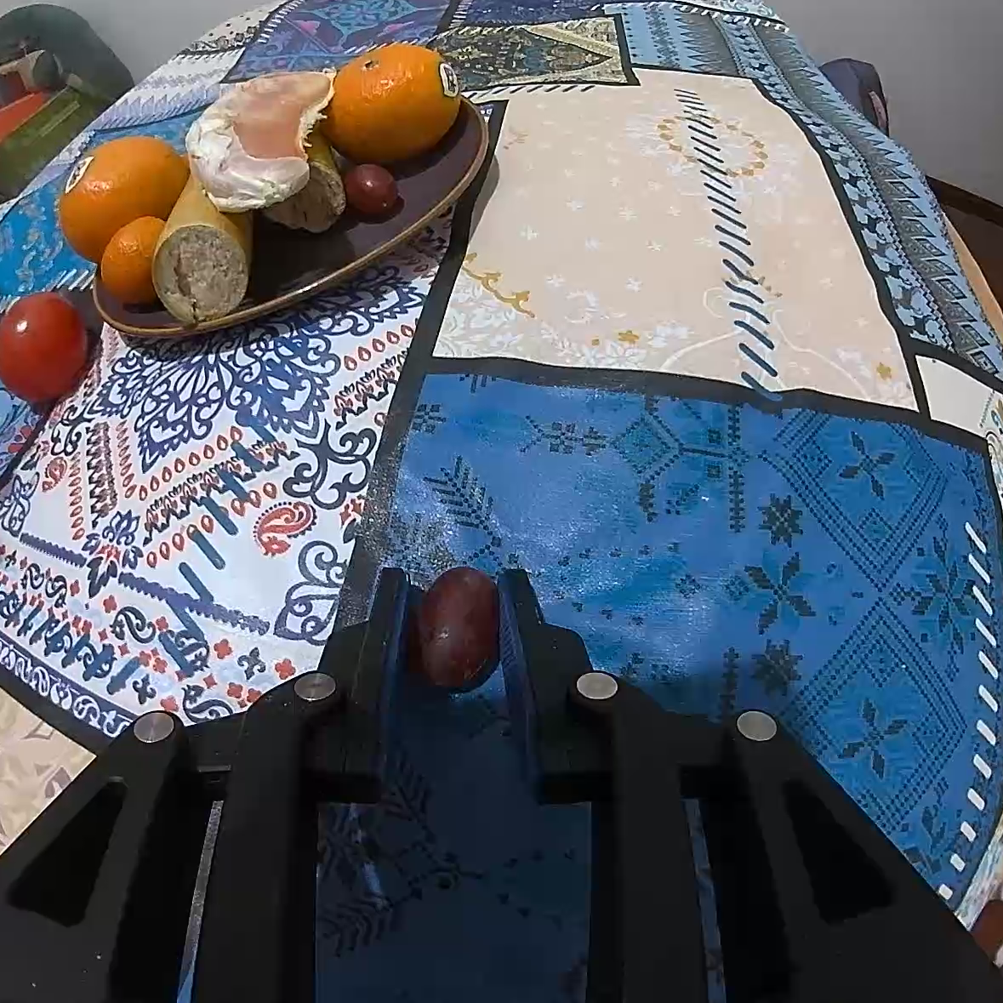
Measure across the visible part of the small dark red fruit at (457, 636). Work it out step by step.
Physical size ≈ 2.8 cm
Edges: (448, 688), (471, 568)
Apparent size = √((471 - 448)² + (688 - 568)²) = 122 px
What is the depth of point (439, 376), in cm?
15.3
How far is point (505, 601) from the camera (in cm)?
10.8
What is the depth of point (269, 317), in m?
0.174
